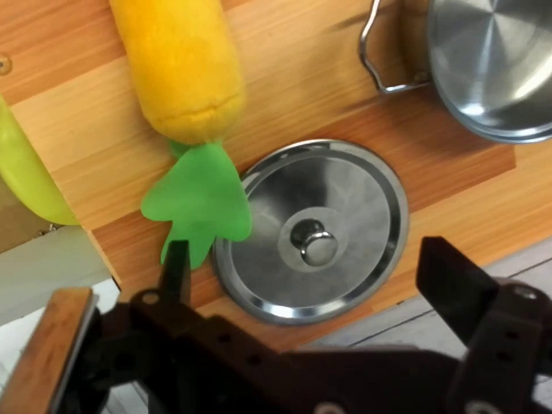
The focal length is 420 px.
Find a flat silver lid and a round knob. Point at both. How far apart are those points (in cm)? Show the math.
Flat silver lid: pixel (355, 230), depth ≈ 20.6 cm
Round knob: pixel (319, 248), depth ≈ 20.0 cm
Difference across the image ≈ 2.0 cm
Depth difference = 20.6 - 20.0 = 0.6 cm
Total distance = sqrt(difference across the image^2 + depth difference^2) = sqrt(2.0^2 + 0.6^2) = 2.1 cm
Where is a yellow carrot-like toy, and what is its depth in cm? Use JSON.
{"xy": [186, 63], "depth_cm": 13.7}
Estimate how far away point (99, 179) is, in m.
0.18
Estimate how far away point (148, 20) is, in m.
0.14
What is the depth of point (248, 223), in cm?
18.6
